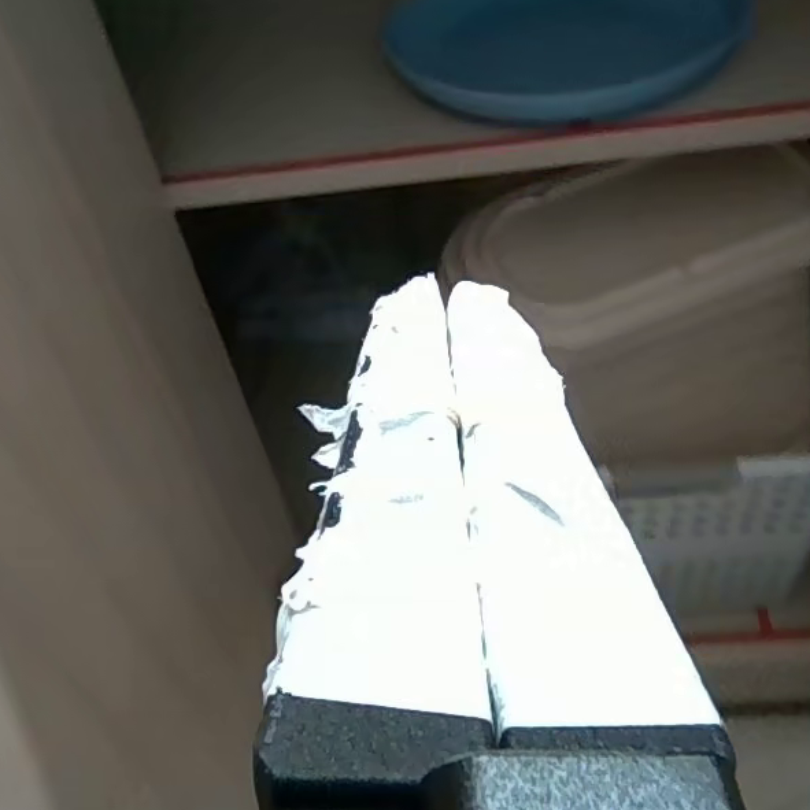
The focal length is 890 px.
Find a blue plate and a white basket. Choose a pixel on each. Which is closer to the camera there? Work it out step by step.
Blue plate: pixel (561, 33), depth ≈ 52.3 cm
White basket: pixel (731, 520), depth ≈ 59.5 cm
Depths: 52.3 < 59.5
Closer to the camera: blue plate
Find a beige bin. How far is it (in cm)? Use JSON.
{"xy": [651, 256], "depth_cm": 51.4}
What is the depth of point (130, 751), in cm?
38.4
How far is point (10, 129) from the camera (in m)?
0.312
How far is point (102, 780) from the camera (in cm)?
35.8
